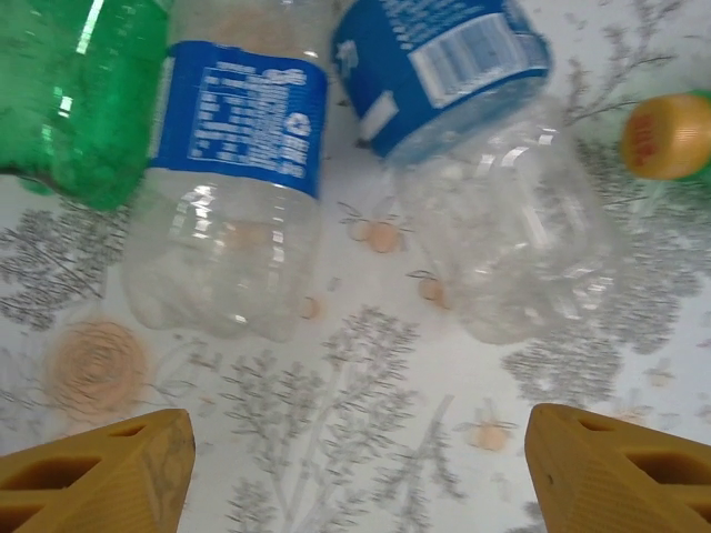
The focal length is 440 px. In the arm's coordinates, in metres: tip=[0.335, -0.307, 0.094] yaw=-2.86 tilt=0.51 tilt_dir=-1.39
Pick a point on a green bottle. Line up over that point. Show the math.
Green bottle: pixel (67, 100)
Where the gripper would land: (348, 365)
Offset right in the image ~ -0.086 m
Offset up in the image ~ 0.089 m
Image right, in the arm's axes = (cos(yaw), sin(yaw)) = (cos(-2.86), sin(-2.86)) = (-0.961, -0.278)
Image up, in the arm's axes = (-sin(yaw), cos(yaw)) = (0.278, -0.961)
Move = offset right * image right + offset up * image up = -0.086 * (-0.961, -0.278) + 0.089 * (0.278, -0.961) = (0.107, -0.062) m
New position = tip + move = (0.335, -0.307) + (0.107, -0.062) = (0.442, -0.369) m
Distance to move = sqrt(0.107**2 + (-0.062)**2) = 0.124 m
Already lined up (within 0.02 m)? 0.124 >= 0.02, so no
